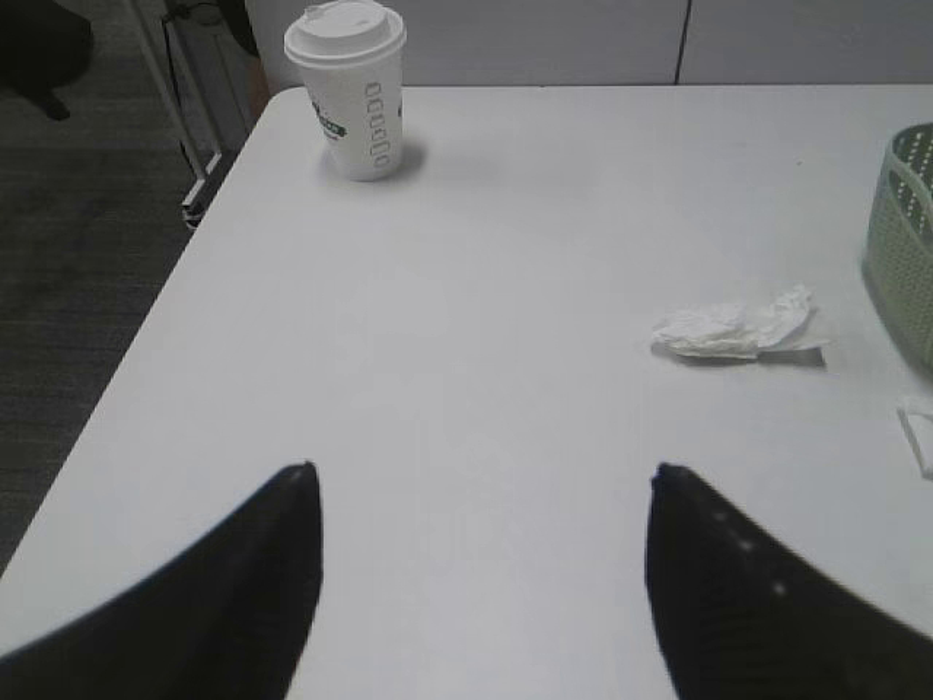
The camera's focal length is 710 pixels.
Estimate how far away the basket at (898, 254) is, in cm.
44.6
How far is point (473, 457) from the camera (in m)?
0.41
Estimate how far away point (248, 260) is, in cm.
53.6
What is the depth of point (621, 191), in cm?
57.9
